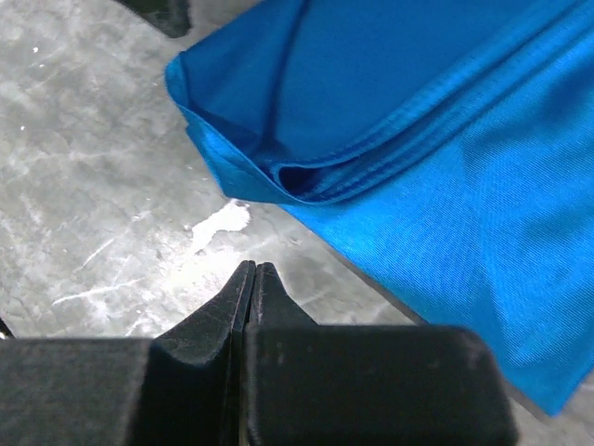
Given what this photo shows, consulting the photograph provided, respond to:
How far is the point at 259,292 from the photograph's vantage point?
0.109 metres

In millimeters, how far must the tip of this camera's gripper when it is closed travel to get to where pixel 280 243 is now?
27

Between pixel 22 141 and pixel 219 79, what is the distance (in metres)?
0.131

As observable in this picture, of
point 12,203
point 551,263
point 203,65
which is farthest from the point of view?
point 12,203

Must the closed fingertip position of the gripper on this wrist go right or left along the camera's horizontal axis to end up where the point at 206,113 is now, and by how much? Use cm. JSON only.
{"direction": "left", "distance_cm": 2.1}

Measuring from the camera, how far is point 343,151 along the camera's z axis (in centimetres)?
15.3

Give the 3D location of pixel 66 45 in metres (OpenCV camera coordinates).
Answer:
(-0.125, -0.096, 0.209)

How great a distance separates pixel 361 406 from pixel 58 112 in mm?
233

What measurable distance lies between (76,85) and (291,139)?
130 mm

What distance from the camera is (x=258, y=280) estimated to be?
12.1 centimetres

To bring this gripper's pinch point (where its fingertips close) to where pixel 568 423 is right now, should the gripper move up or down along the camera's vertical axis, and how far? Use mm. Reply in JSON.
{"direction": "down", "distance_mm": 51}

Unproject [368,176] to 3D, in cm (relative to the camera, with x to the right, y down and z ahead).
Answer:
(2.7, -1.8, 15.5)

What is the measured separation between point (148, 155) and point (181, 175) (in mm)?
21

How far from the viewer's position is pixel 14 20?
8.65 inches

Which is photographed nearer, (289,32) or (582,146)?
(582,146)

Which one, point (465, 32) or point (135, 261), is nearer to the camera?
point (465, 32)

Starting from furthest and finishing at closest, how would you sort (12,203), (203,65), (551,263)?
(12,203) → (203,65) → (551,263)

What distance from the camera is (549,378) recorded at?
135 millimetres

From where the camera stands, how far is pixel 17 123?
0.213m

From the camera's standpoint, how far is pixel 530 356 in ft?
0.446

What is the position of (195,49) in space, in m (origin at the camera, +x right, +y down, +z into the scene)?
(-0.042, -0.071, 0.163)

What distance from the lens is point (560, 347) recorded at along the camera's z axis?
135 millimetres

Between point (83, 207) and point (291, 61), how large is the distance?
0.415ft

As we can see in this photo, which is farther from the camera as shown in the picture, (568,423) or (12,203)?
(12,203)

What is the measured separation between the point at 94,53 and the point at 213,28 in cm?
6.9

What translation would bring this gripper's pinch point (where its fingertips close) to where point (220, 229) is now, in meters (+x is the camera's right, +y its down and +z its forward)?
(-0.020, -0.015, 0.031)

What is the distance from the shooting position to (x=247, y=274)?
128 millimetres
